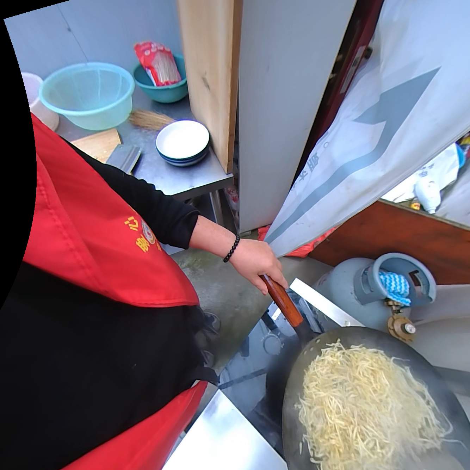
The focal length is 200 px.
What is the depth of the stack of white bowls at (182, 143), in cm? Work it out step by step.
Edge pixels: (155, 143), (209, 143)
Actual span ≈ 21.4 cm
Span in pixels = 209 - 155 = 54 px
Distance = focal length × actual span / span in pixels = 200 × 21.4 / 54 = 79.3 cm
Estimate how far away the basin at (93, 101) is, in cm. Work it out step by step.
Edge pixels: (38, 92), (133, 92)
Actual span ≈ 42.7 cm
Span in pixels = 133 - 38 = 95 px
Distance = focal length × actual span / span in pixels = 200 × 42.7 / 95 = 89.9 cm
